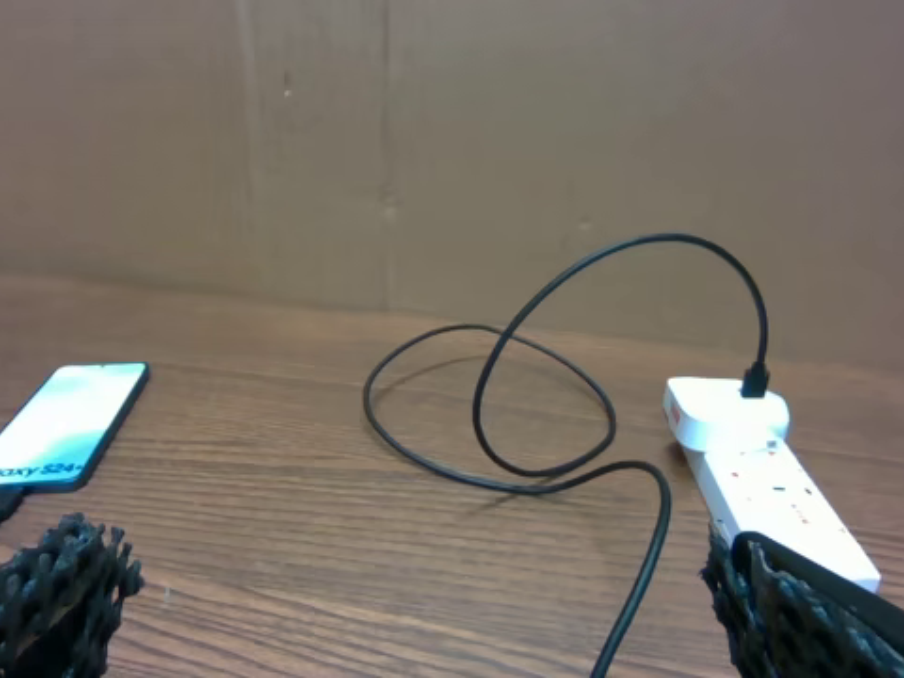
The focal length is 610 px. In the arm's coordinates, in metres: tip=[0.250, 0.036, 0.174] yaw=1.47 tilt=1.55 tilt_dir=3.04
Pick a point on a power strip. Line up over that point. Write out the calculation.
Power strip: at (763, 498)
Going straight down, the gripper lands: below the picture
Gap right in the picture ≈ 0.199 m
Gap up in the picture ≈ 0.210 m
Picture right, in the arm's axes = (cos(yaw), sin(yaw)) = (cos(1.47), sin(1.47)) = (0.101, 0.995)
Picture up, in the arm's axes = (-sin(yaw), cos(yaw)) = (-0.995, 0.101)
Move = gap right · picture right + gap up · picture up = 0.199 · (0.101, 0.995) + 0.210 · (-0.995, 0.101) = (-0.189, 0.219) m
New position = tip + move = (0.250, 0.036) + (-0.189, 0.219) = (0.061, 0.255) m
Length of the move = √((-0.189)² + 0.219²) = 0.289 m
Lined up to begin with (within 0.02 m)? 0.289 ≥ 0.02, so no
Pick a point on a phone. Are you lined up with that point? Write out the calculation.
Phone: at (44, 454)
Going straight down, the gripper lands: below the picture
Gap right in the picture ≈ -0.252 m
Gap up in the picture ≈ 0.254 m
Picture right, in the arm's axes = (cos(yaw), sin(yaw)) = (cos(1.47), sin(1.47)) = (0.101, 0.995)
Picture up, in the arm's axes = (-sin(yaw), cos(yaw)) = (-0.995, 0.101)
Move = gap right · picture right + gap up · picture up = -0.252 · (0.101, 0.995) + 0.254 · (-0.995, 0.101) = (-0.278, -0.225) m
New position = tip + move = (0.250, 0.036) + (-0.278, -0.225) = (-0.028, -0.189) m
Length of the move = √((-0.278)² + (-0.225)²) = 0.358 m
Lined up (within 0.02 m)? 0.358 ≥ 0.02, so no
